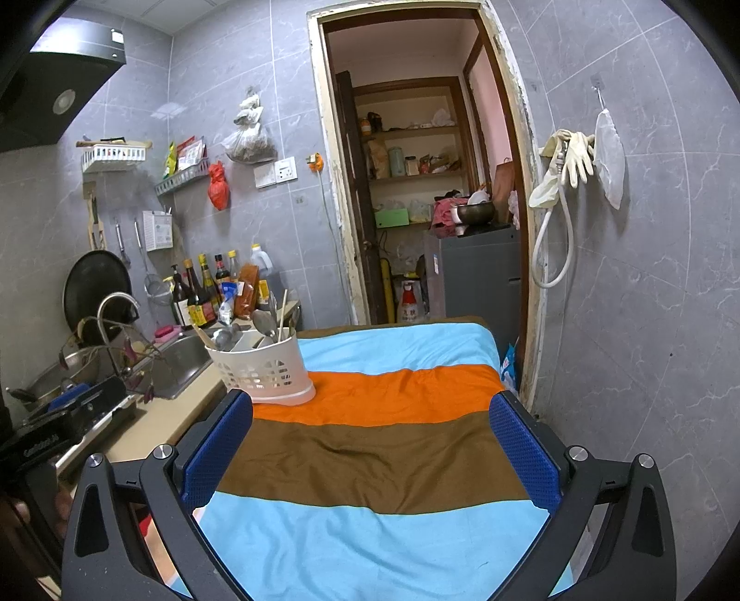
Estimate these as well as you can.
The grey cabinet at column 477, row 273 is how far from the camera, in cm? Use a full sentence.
The distance from the camera to the grey cabinet at column 477, row 273 is 133.8cm.
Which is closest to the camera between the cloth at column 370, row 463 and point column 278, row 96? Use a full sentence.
In the depth comparison of the cloth at column 370, row 463 and point column 278, row 96, the closer one is the cloth at column 370, row 463.
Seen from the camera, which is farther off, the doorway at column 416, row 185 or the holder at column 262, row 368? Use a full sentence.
Between the holder at column 262, row 368 and the doorway at column 416, row 185, the one that lies farther from the camera is the doorway.
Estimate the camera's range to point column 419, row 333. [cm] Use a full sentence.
The camera sees point column 419, row 333 at a depth of 63.7cm.
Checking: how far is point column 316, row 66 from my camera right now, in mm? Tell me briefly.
Measured from the camera, point column 316, row 66 is 774mm away.
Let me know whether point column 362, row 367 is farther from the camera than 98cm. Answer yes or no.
No
